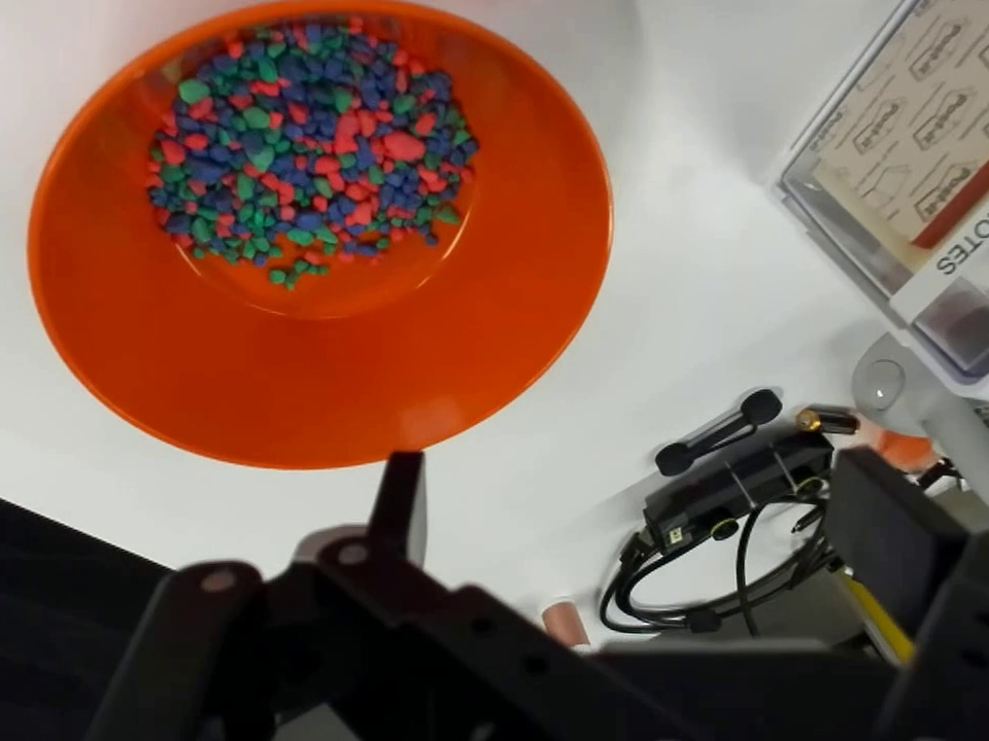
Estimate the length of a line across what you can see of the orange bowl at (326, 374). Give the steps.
Physical size ≈ 16.8 cm
Opposite edges: (29, 234), (610, 234)
Size in pixels = 610 - 29 = 581 px
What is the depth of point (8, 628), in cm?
156.0
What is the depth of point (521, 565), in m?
0.544
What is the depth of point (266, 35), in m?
0.224
